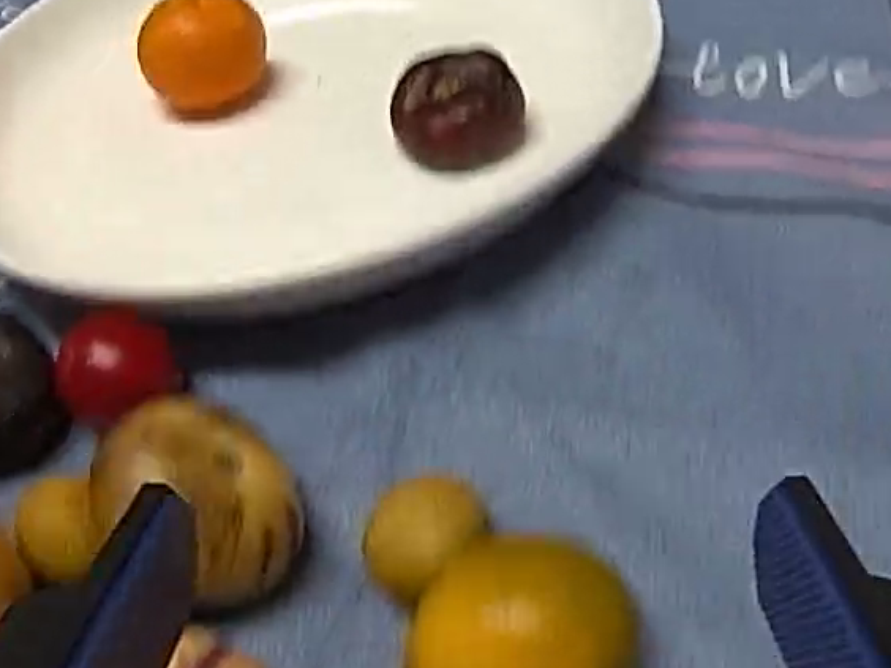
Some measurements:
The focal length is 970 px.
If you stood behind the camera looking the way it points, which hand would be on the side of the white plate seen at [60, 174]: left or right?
left
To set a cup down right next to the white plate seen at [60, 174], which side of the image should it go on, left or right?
left
